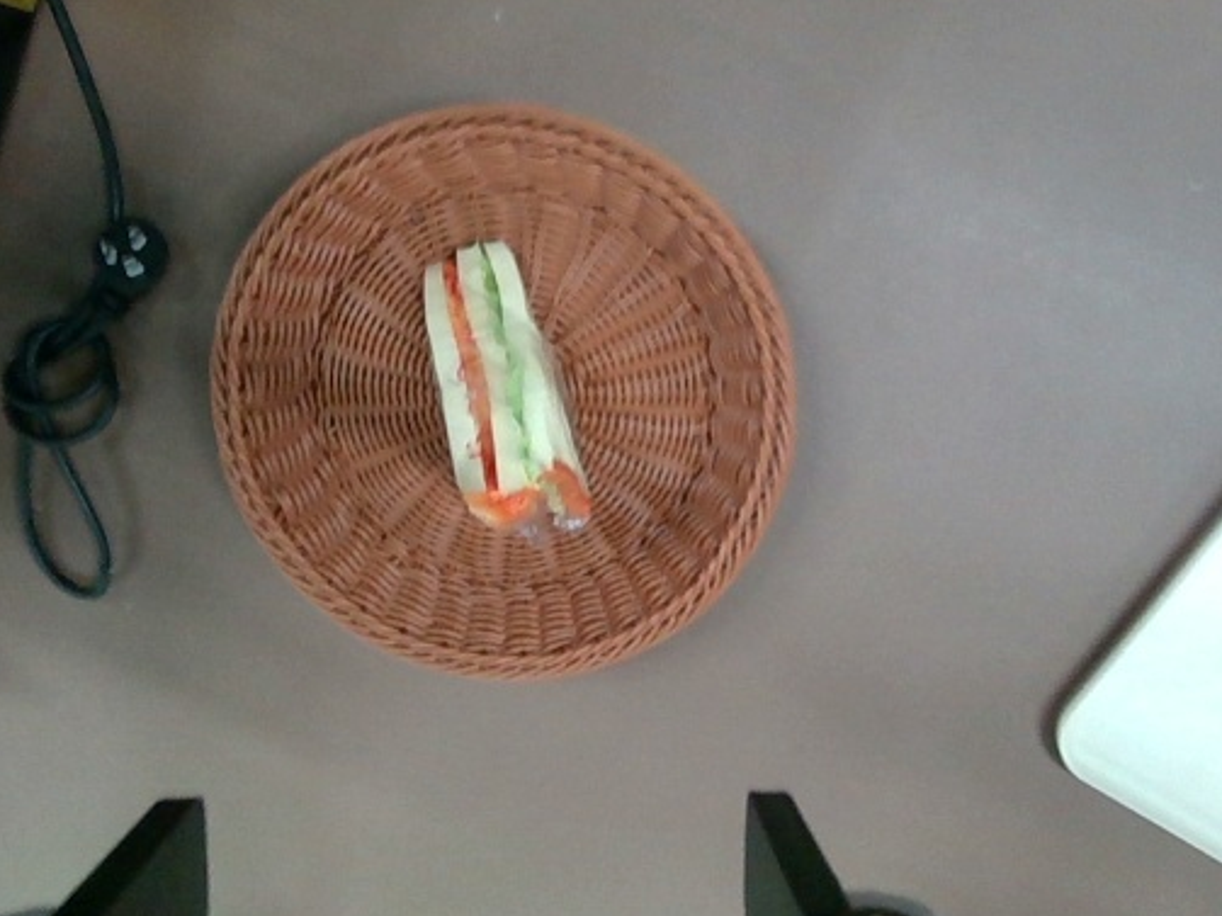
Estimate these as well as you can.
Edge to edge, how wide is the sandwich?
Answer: 5.6 centimeters.
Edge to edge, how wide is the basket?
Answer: 29.6 centimeters.
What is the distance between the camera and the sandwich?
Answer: 44.3 centimeters.
